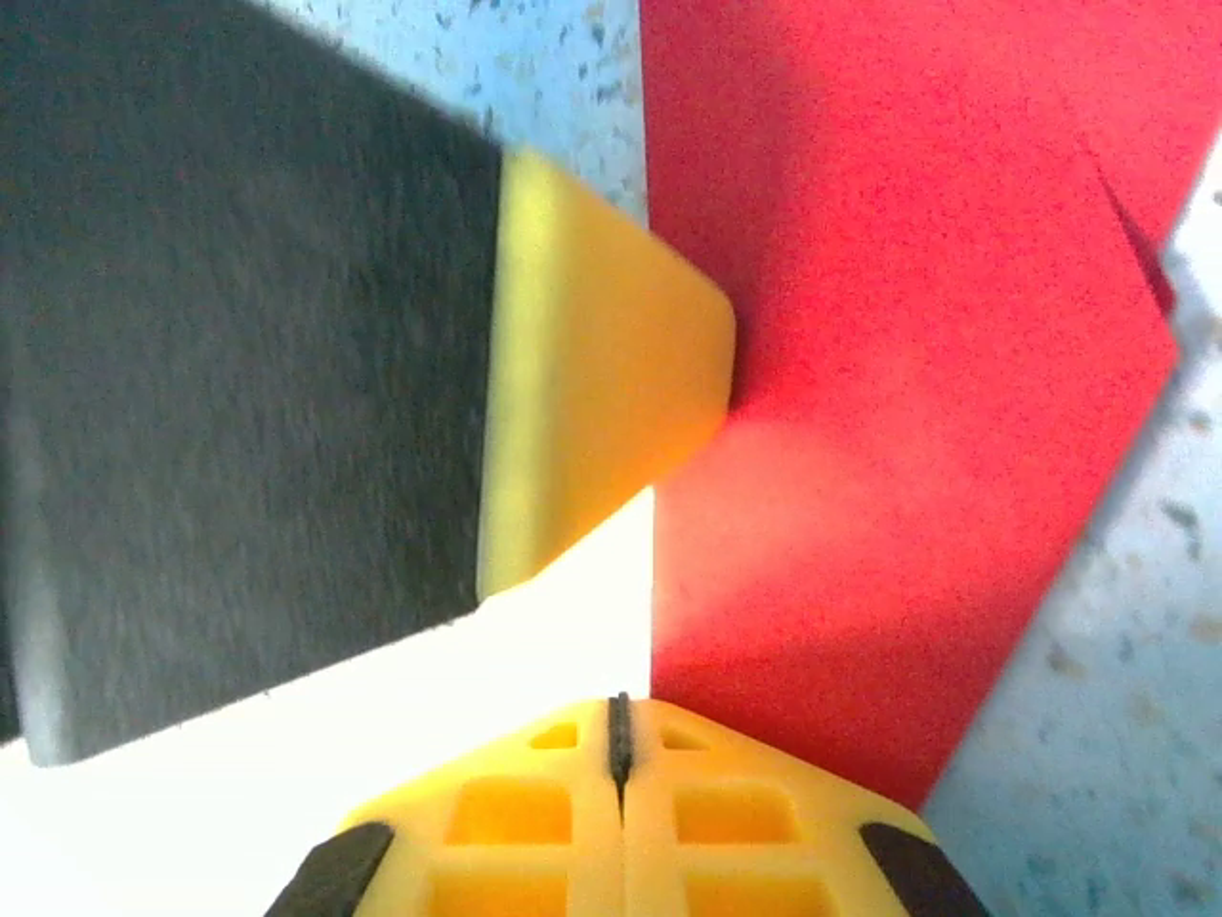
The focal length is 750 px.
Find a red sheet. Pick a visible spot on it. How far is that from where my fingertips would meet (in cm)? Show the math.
Where the fingertips would meet: at (624, 744), depth ≈ 9.3 cm
Red sheet: at (957, 352), depth ≈ 7.3 cm
Forward = object depth − fingertip depth = 7.3 − 9.3 = -2.0 cm
Right of the fingertips ≈ 3.2 cm
Down from the fingertips ≈ -4.6 cm
Straight-line distance = √(forward² + right² + down²) = √((-2.0)² + 3.2² + (-4.6)²) = 5.9 cm
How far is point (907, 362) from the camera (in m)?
0.076
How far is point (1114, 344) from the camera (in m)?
0.066
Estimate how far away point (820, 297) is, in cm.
8.1
